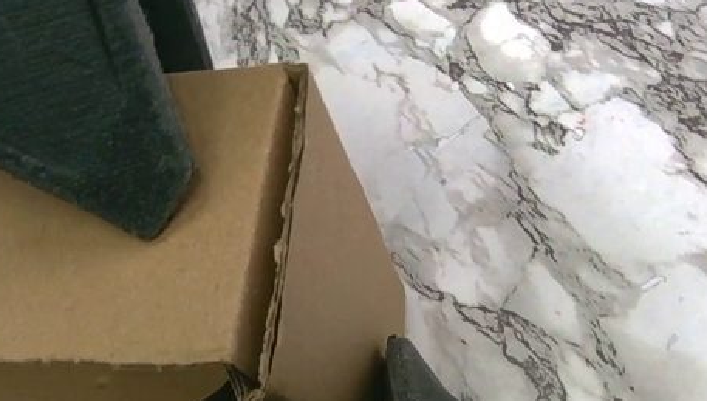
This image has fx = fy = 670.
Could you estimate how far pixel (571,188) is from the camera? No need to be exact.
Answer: About 190 millimeters
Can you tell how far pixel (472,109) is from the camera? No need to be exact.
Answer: About 215 millimeters
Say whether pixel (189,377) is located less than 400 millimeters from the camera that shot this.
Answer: Yep
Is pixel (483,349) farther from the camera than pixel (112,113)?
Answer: Yep
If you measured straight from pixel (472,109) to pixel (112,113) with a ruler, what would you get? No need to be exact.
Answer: About 147 millimeters
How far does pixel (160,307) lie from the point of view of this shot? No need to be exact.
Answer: About 87 millimeters
